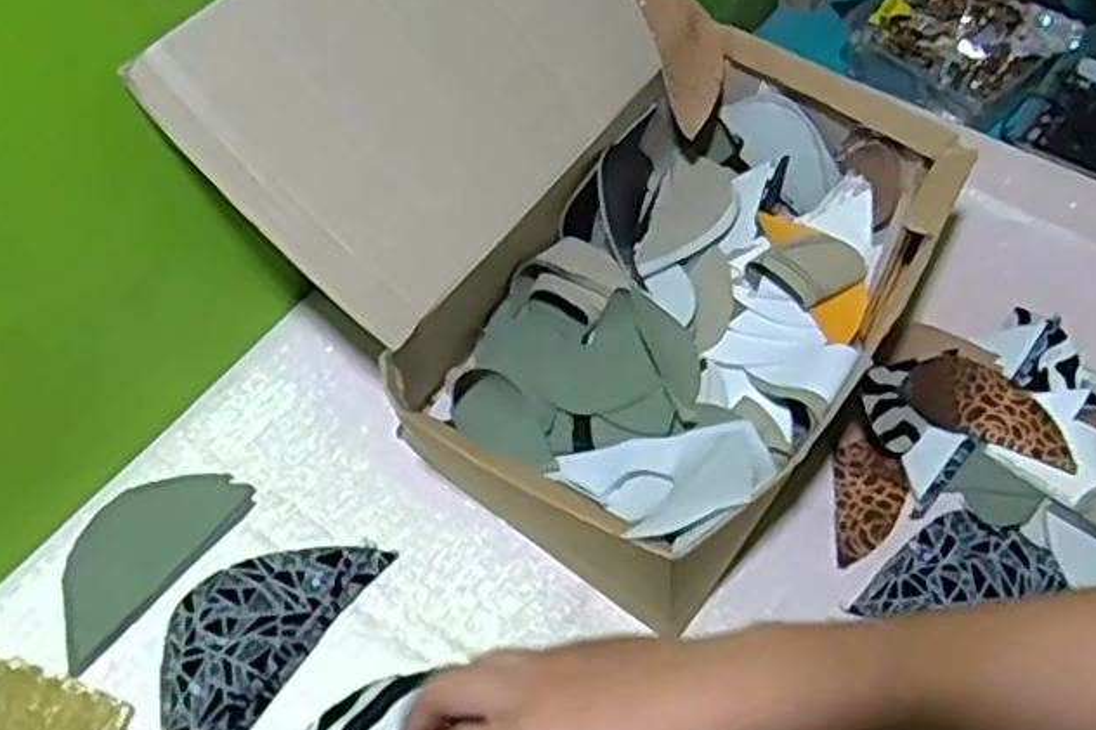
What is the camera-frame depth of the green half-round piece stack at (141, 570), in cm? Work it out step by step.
Opposite edges: (67, 670), (254, 490)
Actual size across the view ≈ 14.4 cm
Size in the image = √((254 − 67)² + (670 − 490)²) = 260 px
Focal length ≈ 1030 px
Depth = focal length × actual size ÷ size in the image = 1030 × 14.4 ÷ 260 = 57.0 cm
